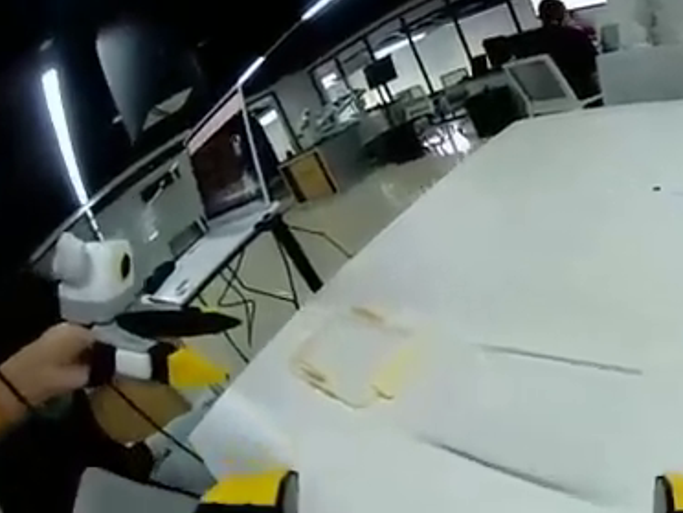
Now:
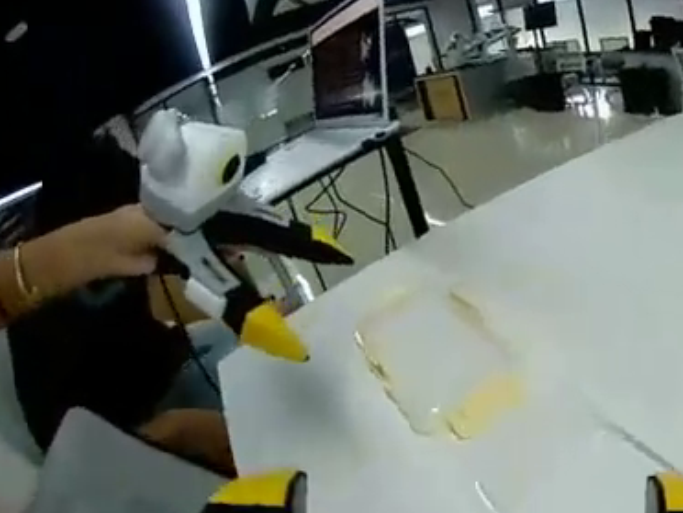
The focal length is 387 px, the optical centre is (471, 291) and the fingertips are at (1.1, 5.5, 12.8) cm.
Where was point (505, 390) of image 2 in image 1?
[416, 357]
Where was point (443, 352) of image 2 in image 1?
[360, 351]
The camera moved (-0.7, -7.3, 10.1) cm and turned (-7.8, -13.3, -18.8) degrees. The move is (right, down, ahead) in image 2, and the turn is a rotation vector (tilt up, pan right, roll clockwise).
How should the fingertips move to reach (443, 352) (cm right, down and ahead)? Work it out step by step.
Same point in image 1: (360, 351)
Lens distortion: small
Without the rotation = (360, 351) rotated by (7.8, 13.3, 18.8) degrees = (447, 274)
Parallax in y = 274 − 352 = -78 px
Pixels from centre = 274 − 291 = -17 px
Depth = (focal length × move down − pixels from centre × move ahead) / parallax = (387 × (-7.3) − (-17) × 10.1) / (-78) = (-2825.1 − (-171.7)) / (-78) = -2653.4 / (-78) = 34.0 cm
Right of the camera = (x − centre x) × depth / focal length = (443 − 471) × 34.0 / 387 = -2.5 cm
Down from the camera = (y − centre y) × depth / focal length = (352 − 291) × 34.0 / 387 = 5.4 cm
From the fingertips = (right, down, depth) − fingertips = (-2.5, 5.4, 34.0) − (1.1, 5.5, 12.8) = (-3.6, -0.1, 21.2) cm
Between the fingers? no
